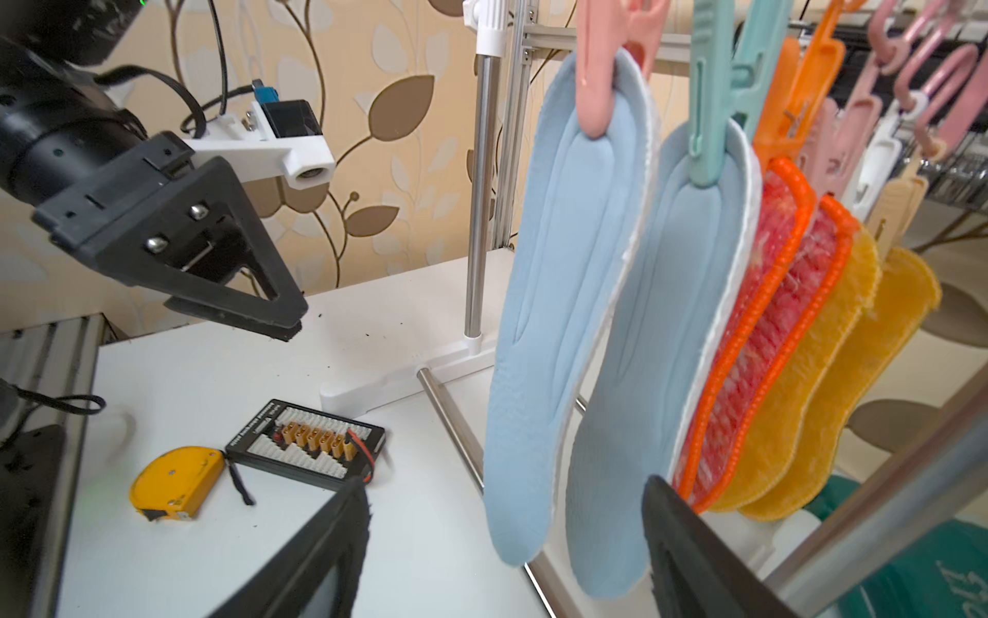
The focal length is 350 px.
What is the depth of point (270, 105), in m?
0.230
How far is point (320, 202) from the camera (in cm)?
62.4
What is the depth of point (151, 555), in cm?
29.5
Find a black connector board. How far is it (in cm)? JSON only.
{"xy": [269, 447], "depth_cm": 36.7}
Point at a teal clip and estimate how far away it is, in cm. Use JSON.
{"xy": [728, 84], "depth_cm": 11.1}
